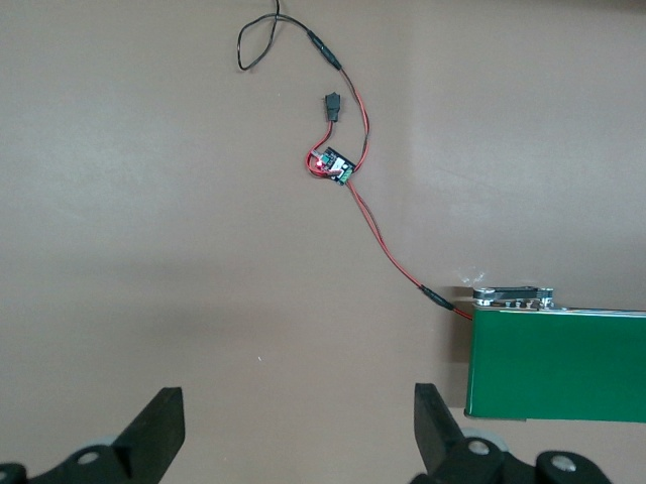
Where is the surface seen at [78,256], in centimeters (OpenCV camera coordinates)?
(-37.0, 1.5, 57.9)

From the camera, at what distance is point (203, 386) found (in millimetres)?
598

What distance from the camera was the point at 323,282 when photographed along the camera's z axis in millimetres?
585

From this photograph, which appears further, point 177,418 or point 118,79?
point 118,79

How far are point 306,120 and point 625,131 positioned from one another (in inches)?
18.34

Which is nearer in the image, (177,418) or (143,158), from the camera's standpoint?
(177,418)

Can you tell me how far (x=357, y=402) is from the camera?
1.973ft

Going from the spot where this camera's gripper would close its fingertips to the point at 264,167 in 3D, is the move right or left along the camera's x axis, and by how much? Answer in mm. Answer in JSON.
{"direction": "left", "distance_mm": 79}

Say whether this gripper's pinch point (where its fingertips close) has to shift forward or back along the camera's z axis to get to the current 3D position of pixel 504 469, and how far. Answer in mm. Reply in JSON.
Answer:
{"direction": "back", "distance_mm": 66}

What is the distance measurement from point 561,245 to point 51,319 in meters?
0.78

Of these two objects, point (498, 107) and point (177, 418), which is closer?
point (177, 418)

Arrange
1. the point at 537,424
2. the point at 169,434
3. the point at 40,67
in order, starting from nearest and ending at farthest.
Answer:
the point at 169,434 < the point at 40,67 < the point at 537,424

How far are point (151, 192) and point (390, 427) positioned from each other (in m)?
0.51

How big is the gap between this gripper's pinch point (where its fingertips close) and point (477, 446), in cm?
7.9

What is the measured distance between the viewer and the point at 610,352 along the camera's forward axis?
52.3 centimetres

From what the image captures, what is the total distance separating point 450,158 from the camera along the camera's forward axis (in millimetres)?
569

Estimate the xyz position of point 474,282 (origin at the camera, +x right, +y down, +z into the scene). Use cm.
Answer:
(22.3, 5.5, 58.5)

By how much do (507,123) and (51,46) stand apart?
661 millimetres

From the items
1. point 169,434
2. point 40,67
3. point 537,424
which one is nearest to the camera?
point 169,434

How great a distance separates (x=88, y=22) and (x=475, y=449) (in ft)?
2.27

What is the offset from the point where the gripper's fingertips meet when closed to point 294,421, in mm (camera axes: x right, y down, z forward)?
(-39, 210, 440)

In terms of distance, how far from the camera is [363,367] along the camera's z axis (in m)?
0.60

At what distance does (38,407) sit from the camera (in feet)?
1.96

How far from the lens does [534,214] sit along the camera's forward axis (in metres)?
0.58

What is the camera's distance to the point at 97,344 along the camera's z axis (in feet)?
1.94

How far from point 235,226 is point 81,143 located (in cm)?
25.4

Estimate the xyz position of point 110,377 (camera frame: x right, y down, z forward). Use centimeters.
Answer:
(-33.1, 20.2, 59.6)
